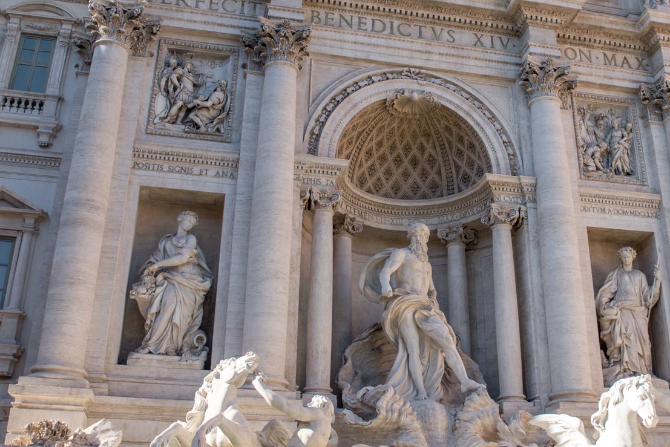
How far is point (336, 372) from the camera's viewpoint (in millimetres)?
18739

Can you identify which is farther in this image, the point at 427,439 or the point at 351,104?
the point at 351,104

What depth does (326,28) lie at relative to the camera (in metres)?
19.9

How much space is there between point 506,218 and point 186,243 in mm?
6661

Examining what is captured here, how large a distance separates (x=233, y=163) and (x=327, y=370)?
457cm

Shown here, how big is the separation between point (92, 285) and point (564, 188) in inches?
383

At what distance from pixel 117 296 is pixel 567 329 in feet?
28.6

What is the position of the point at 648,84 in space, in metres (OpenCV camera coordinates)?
(7.61, -3.35, 21.06)

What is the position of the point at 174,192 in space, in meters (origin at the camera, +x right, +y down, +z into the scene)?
(-3.19, -0.64, 18.21)

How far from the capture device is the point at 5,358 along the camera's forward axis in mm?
16677

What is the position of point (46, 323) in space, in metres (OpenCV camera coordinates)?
(-4.93, 1.70, 16.04)

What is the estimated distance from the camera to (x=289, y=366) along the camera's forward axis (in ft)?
56.1

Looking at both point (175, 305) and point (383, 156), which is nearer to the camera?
point (175, 305)

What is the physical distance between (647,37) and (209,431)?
14616 millimetres

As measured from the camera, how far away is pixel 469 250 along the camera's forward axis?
2055 centimetres

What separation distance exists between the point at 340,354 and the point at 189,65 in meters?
6.92

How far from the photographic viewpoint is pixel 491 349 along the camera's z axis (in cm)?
1926

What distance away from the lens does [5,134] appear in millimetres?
18663

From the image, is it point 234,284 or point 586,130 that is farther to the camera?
point 586,130

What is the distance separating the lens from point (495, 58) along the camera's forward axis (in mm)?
20497

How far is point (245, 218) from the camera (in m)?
17.8
